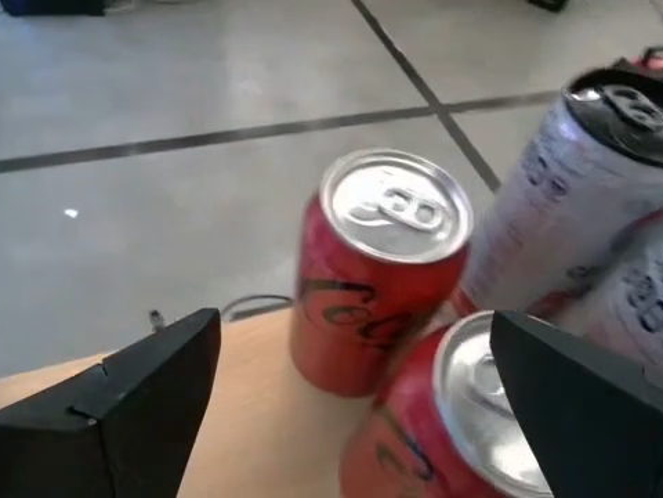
1. If a cloth were dragged sideways across the view toward the left, which would be the final one it met, the raspberry can located at <623, 150> or the red can located at <390, 216>?
the red can
2. If a vertical line swept across the image from right to left, which would it hit last: the red can located at <390, 216> or the raspberry can located at <623, 150>?
the red can
